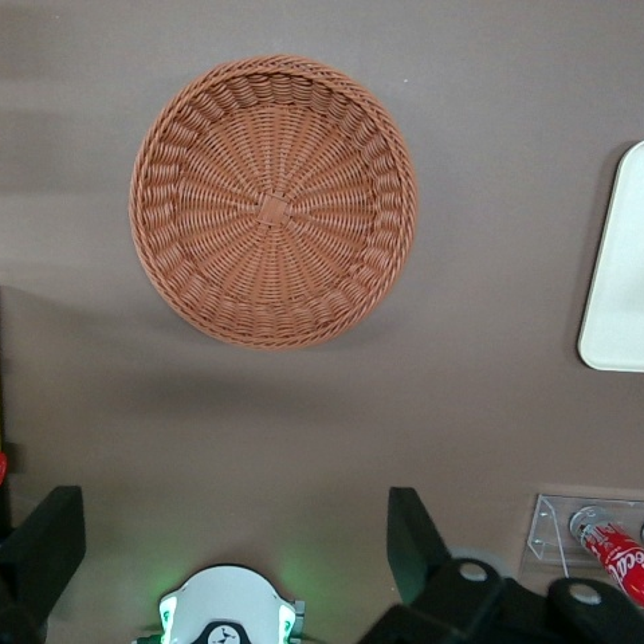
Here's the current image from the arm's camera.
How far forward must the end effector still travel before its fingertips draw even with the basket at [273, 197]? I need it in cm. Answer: about 43.2 cm
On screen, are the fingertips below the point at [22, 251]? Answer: yes
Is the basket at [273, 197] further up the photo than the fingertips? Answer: yes
